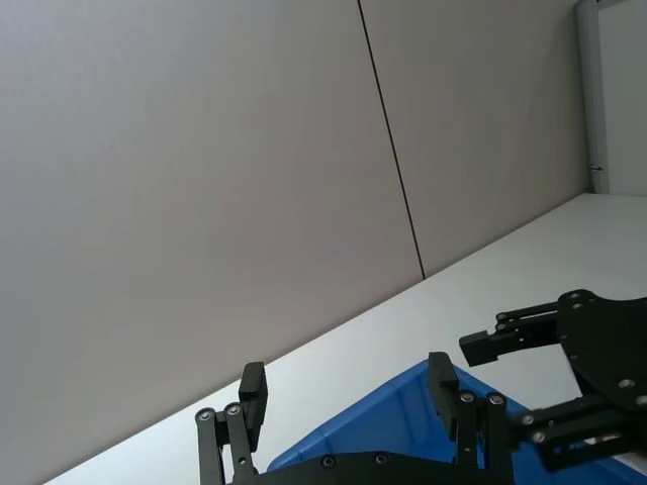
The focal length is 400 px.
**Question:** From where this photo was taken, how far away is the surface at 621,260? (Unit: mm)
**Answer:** 543

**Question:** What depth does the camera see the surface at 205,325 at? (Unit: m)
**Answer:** 0.510

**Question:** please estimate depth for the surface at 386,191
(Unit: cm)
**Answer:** 60.3

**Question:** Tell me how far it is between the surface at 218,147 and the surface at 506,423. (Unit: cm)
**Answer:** 43.4

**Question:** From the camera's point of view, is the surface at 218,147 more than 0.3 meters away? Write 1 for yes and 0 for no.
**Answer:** 1

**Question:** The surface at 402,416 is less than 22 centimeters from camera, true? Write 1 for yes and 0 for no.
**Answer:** 0

